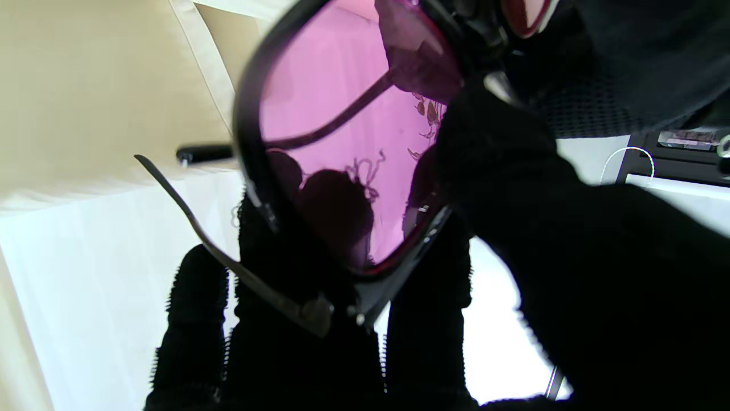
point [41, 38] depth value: 11.3 in.
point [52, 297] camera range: 12.3 in.
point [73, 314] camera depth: 12.9 in.
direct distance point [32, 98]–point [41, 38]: 2.3 in.
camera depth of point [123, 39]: 13.2 in.
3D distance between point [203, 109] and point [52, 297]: 10.3 in.
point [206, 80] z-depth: 15.8 in.
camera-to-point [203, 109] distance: 15.8 in.
